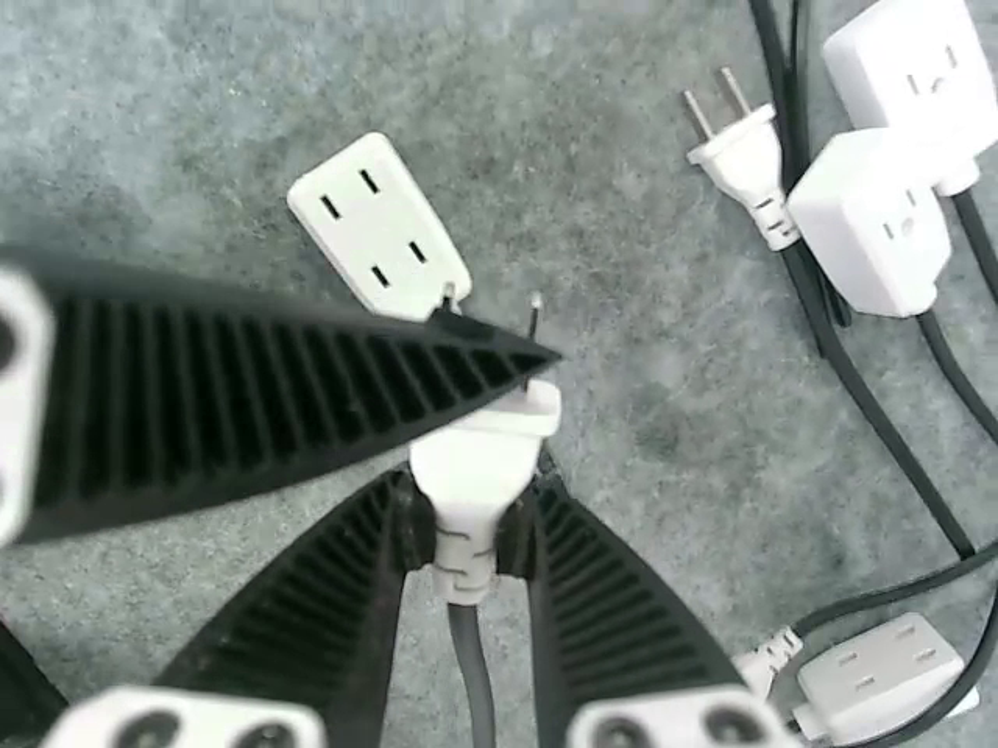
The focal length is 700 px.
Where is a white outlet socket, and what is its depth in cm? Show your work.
Location: (378, 228)
Endpoints: (335, 268), (431, 206)
Size in pixels = √((431 − 335)² + (268 − 206)²) = 114 px
Physical size ≈ 3.0 cm
Distance = focal length × physical size ÷ size in pixels = 700 × 3.0 ÷ 114 = 18.4 cm
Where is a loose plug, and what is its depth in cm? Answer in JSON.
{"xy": [746, 148], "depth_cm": 19.8}
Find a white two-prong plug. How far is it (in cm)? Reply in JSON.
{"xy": [467, 477], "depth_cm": 12.2}
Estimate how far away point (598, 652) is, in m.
0.089
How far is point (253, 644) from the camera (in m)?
0.086
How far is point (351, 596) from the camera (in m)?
0.099
